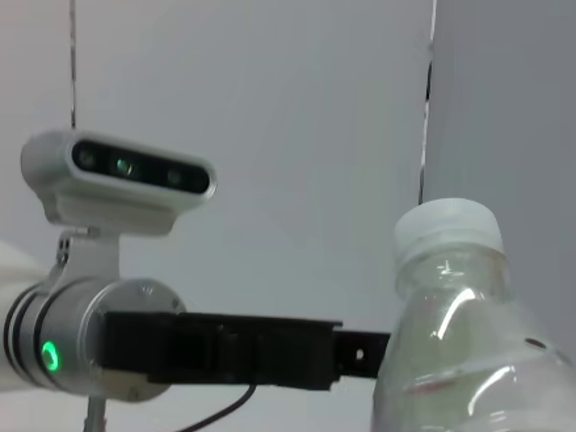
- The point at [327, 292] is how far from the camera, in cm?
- 94.8 centimetres
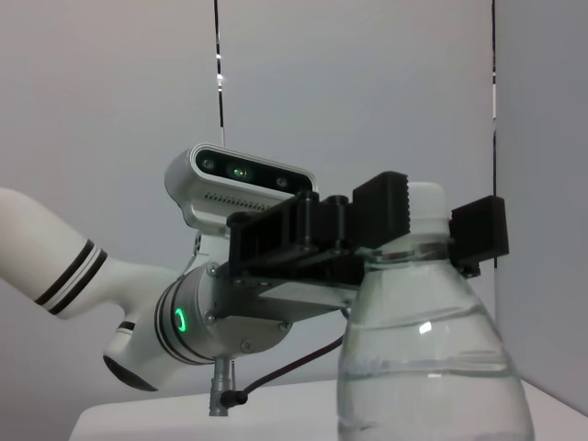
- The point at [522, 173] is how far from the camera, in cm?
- 77.8 centimetres
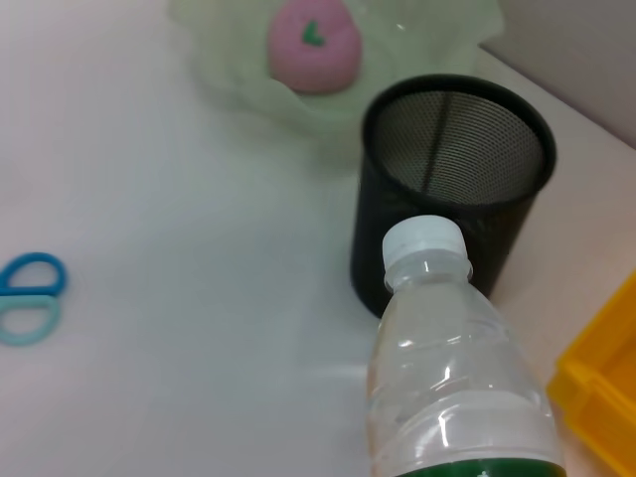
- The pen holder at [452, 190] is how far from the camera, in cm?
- 32.6 centimetres
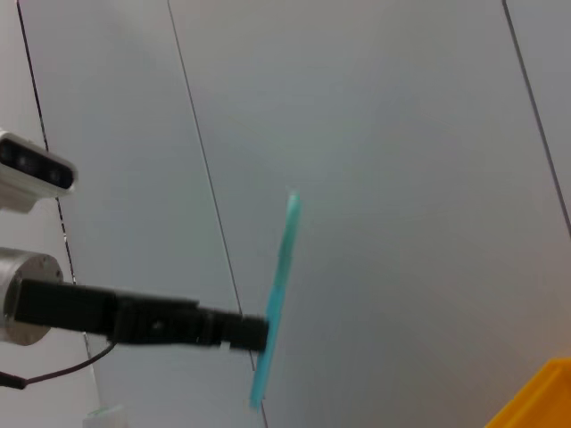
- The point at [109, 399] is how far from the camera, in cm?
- 91.8 centimetres
